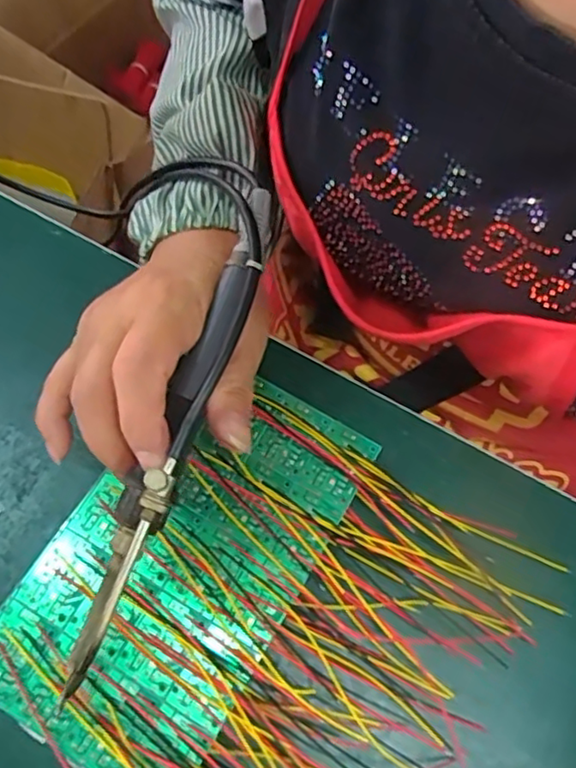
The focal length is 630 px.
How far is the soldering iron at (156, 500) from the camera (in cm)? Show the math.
Edges: (250, 257), (63, 696)
Real size across the view ≈ 17.7 cm
Apparent size = √((250 - 63)² + (696 - 257)²) = 477 px
Depth = focal length · real size / apparent size = 630 · 17.7 / 477 = 23.4 cm
